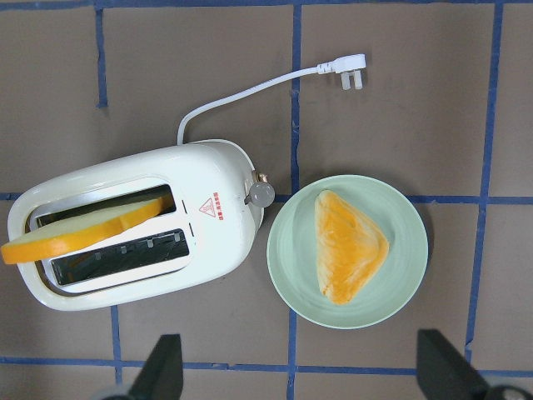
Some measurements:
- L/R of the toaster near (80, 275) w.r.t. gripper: Left
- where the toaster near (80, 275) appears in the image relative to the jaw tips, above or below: Above
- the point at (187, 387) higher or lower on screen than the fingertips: Lower
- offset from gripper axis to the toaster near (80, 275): 19.8 cm left, then 4.1 cm down
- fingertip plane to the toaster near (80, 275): 21.7 cm
